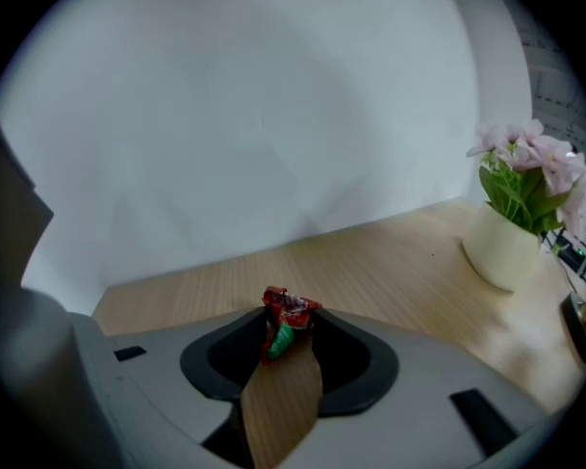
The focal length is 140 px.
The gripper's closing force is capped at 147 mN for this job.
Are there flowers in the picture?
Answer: Yes, there are pale pink flowers on the right.
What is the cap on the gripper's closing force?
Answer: The closing force is capped at 147 mN.
If I'm looking through this camera, how far away is the wrapper at (288, 309)? I need it in meters. A rough figure will do.
Answer: approx. 0.10 m
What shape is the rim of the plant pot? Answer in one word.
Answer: Round
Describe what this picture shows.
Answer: A grey and black gripper is at a small red and green crumpled item on a wood-grain surface, with a potted plant to the right and a white wall behind.
Report the point-to-point distance between the wrapper at (288, 309) and point (267, 215). I need it in meters. A rough figure will do.
Answer: approx. 0.11 m
